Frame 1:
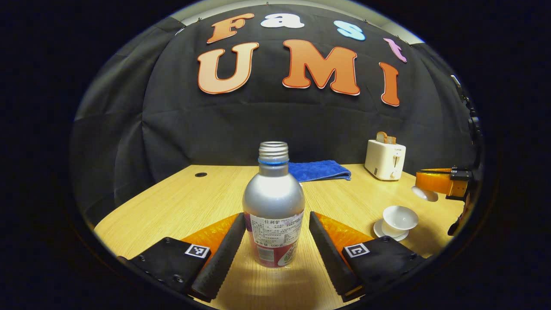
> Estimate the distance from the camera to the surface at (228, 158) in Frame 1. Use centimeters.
60.5 cm.
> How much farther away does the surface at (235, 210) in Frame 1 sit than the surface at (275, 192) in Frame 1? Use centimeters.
18.0 cm.
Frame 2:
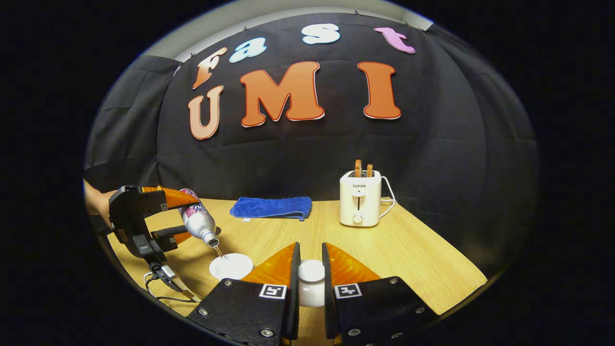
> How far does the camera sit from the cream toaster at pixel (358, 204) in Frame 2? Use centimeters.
40.0 cm.
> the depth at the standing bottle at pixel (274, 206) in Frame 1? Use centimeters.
10.4 cm.
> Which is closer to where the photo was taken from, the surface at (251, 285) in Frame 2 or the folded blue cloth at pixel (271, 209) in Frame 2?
The surface at (251, 285) in Frame 2.
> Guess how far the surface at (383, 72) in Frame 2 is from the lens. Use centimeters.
41.8 cm.
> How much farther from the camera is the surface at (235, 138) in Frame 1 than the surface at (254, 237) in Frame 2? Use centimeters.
16.9 cm.
